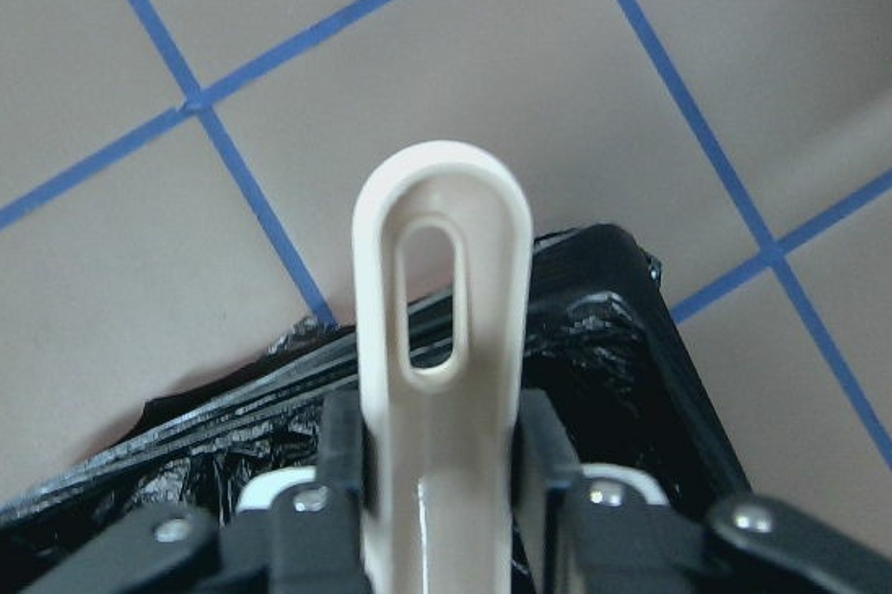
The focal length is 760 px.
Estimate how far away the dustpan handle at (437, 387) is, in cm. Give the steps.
Actual size ≈ 3.0 cm
Edge pixels: (360, 387), (518, 387)
Apparent size = 518 - 360 = 158 px
Distance from the camera = focal length * actual size / apparent size = 760 * 3.0 / 158 = 14.4 cm
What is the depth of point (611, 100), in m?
0.434
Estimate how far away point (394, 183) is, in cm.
13.2
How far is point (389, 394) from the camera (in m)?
0.149
